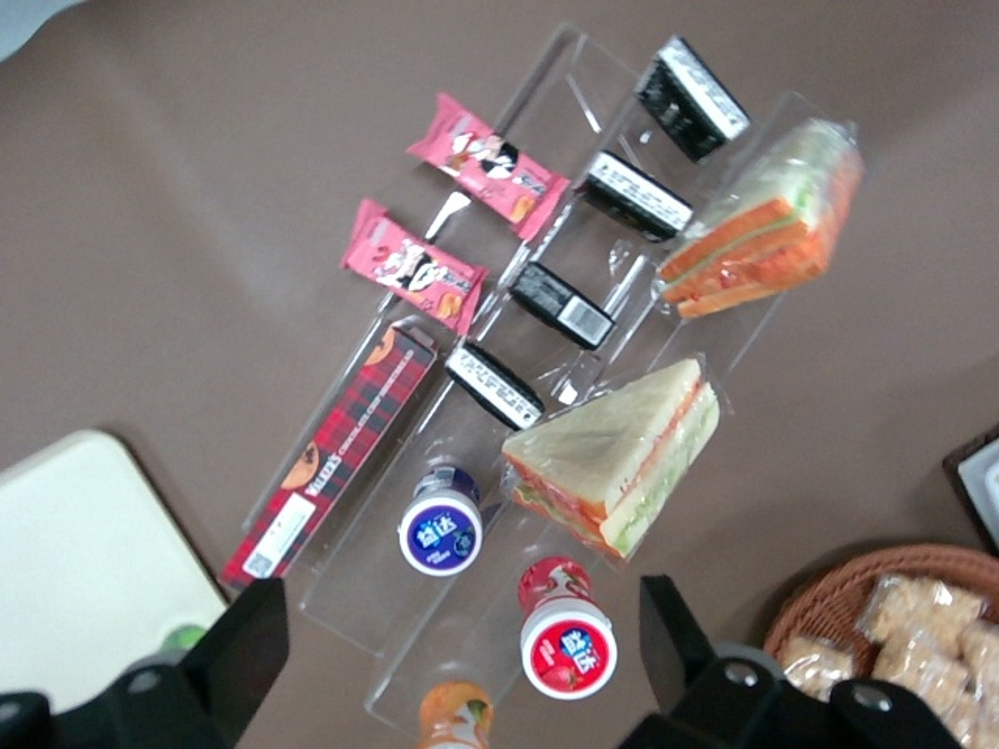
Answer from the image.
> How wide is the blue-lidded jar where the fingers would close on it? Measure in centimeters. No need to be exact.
5 centimeters
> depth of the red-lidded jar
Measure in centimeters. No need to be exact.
34 centimeters
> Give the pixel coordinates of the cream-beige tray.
(71, 548)
